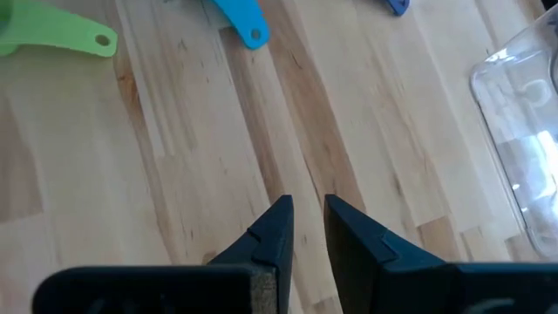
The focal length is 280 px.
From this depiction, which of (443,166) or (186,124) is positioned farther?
(443,166)

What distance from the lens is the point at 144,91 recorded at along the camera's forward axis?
264mm

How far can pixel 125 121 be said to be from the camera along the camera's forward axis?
0.256m

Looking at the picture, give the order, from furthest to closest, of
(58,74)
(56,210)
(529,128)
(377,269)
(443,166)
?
1. (529,128)
2. (443,166)
3. (58,74)
4. (56,210)
5. (377,269)

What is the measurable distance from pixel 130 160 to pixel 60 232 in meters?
0.079

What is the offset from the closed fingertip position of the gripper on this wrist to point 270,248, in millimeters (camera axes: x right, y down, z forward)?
(-13, 2, -44)

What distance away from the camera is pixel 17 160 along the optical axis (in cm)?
23.7

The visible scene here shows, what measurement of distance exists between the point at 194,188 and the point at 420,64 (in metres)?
0.276

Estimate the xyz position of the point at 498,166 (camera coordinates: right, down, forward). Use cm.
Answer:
(23.7, 0.9, 30.9)

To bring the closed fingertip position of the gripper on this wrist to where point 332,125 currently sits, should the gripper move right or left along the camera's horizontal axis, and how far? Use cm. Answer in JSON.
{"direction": "right", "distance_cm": 4.0}

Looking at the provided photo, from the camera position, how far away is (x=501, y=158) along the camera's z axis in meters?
0.311

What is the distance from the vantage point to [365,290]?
67 mm

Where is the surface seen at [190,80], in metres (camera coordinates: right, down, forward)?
(-0.089, -0.074, 0.272)

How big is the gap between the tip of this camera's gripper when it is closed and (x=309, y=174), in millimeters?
166

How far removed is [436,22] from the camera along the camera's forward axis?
1.084 ft

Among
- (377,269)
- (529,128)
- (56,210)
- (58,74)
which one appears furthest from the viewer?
(529,128)

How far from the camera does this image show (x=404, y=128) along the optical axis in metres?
0.299

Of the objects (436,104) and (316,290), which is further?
(436,104)

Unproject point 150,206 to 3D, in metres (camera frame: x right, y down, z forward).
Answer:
(-0.116, 0.042, 0.247)

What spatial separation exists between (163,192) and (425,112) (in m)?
0.279

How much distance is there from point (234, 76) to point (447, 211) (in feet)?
0.843

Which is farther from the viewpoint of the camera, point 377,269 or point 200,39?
point 200,39

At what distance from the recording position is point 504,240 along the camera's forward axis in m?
0.294

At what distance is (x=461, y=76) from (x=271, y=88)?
221 mm

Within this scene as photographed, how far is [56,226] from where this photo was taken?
23.2 centimetres

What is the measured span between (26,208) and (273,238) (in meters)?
0.265

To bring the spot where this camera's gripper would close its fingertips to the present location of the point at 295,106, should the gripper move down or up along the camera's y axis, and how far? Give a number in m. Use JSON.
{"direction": "up", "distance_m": 0.070}
